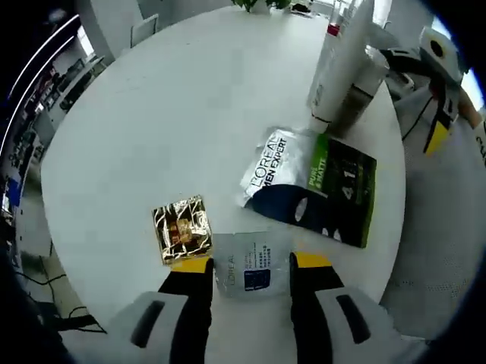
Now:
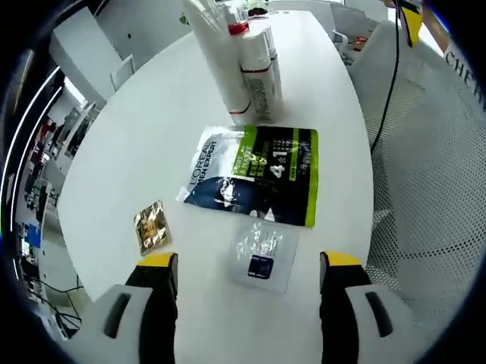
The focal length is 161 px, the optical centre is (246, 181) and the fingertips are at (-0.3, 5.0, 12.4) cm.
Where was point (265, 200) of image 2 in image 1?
[332, 219]
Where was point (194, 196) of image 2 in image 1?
[257, 202]
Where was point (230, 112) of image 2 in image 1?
[316, 117]
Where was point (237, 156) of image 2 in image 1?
[311, 166]
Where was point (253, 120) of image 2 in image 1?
[325, 130]
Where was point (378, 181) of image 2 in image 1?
[405, 217]
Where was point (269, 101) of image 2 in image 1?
[353, 120]
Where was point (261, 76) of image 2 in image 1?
[365, 100]
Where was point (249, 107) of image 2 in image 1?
[335, 119]
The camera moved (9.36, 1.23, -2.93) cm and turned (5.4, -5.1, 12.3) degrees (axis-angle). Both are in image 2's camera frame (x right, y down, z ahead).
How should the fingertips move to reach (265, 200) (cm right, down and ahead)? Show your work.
In image 1: (332, 219)
Lens distortion: too large to triangulate
Estimated depth: about 16.3 cm
Right of the camera = (x - centre x) * depth / focal length = (265 - 246) * 16.3 / 161 = 1.9 cm
Down from the camera = (y - centre y) * depth / focal length = (200 - 181) * 16.3 / 161 = 1.9 cm
Offset = (right, down, depth) - fingertips = (1.9, 1.9, 16.3) - (-0.3, 5.0, 12.4) = (2.2, -3.1, 3.9) cm
Between the fingers? no
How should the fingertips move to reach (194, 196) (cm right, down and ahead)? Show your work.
In image 1: (257, 202)
Lens distortion: small
With the camera's turn undone = (257, 202) rotated by (-5.4, 5.1, -12.3) degrees = (278, 213)
Parallax in x = 278 - 194 = 84 px
Pixels from centre = 278 - 246 = 32 px
Depth = (focal length * move right - pixels from centre * move ahead) / parallax = (161 * 9.36 - 32 * (-2.93)) / 84 = (1506.96 - (-93.76)) / 84 = 1600.72 / 84 = 19.1 cm
Right of the camera: about -6.5 cm
Down from the camera: about 1.9 cm
Offset = (right, down, depth) - fingertips = (-6.5, 1.9, 19.1) - (-0.3, 5.0, 12.4) = (-6.2, -3.1, 6.7) cm
Between the fingers? no
